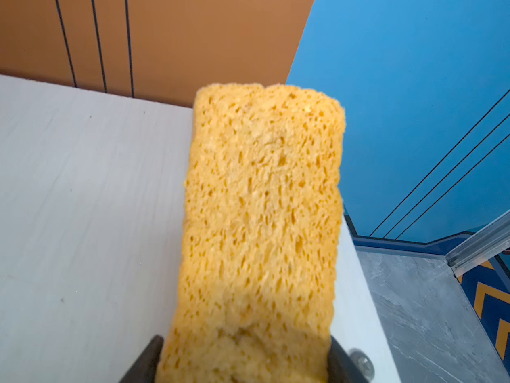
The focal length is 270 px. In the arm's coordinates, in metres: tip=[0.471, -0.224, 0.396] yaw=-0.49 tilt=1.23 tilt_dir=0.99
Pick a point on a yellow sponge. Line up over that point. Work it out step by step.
Yellow sponge: pixel (264, 220)
Where the gripper would land: (240, 353)
Error right in the picture ≈ -0.003 m
Error up in the picture ≈ 0.023 m
Picture right, in the arm's axes = (cos(yaw), sin(yaw)) = (cos(-0.49), sin(-0.49)) = (0.882, -0.471)
Picture up, in the arm's axes = (-sin(yaw), cos(yaw)) = (0.471, 0.882)
Move = error right * picture right + error up * picture up = -0.003 * (0.882, -0.471) + 0.023 * (0.471, 0.882) = (0.008, 0.022) m
Target = tip + move = (0.471, -0.224) + (0.008, 0.022) = (0.479, -0.202) m
Length of the move = sqrt(0.008^2 + 0.022^2) = 0.023 m
Lined up before the move (within 0.02 m)? 0.023 >= 0.02, so no
